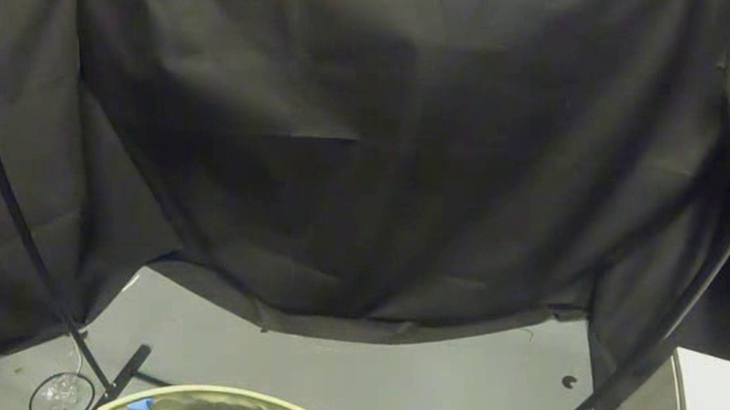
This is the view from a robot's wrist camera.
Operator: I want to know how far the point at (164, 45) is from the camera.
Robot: 0.780 m
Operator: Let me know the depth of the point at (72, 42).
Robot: 0.784 m
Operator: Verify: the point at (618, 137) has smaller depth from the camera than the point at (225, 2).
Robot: no
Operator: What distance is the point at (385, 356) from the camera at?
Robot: 1.094 m
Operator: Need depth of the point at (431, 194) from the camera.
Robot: 0.914 m
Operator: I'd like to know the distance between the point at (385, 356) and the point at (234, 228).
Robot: 0.554 m
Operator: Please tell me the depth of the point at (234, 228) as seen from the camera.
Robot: 0.956 m
